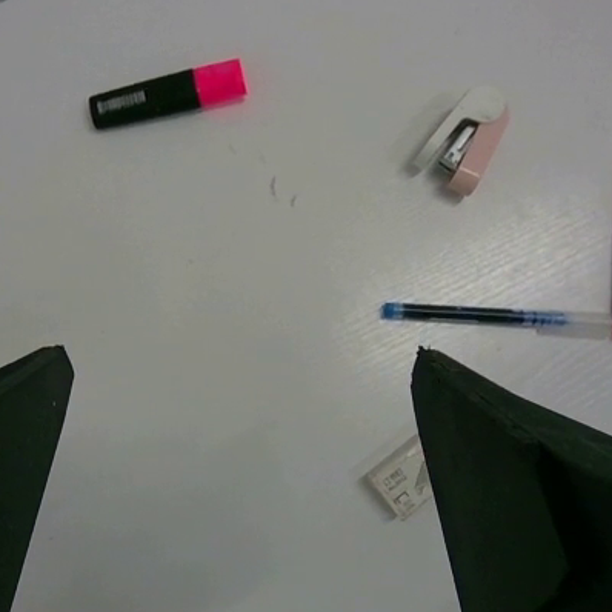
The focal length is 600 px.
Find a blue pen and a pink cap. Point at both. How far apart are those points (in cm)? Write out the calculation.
Blue pen: at (545, 320), depth ≈ 37.4 cm
Pink cap: at (220, 82), depth ≈ 39.5 cm
Gap across the image ≈ 25.6 cm
Depth gap = 39.5 - 37.4 = 2.1 cm
Total distance = √(gap across the image² + depth gap²) = √(25.6² + 2.1²) = 25.7 cm
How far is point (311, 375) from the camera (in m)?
0.374
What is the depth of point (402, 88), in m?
0.406
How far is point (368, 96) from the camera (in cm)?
40.6
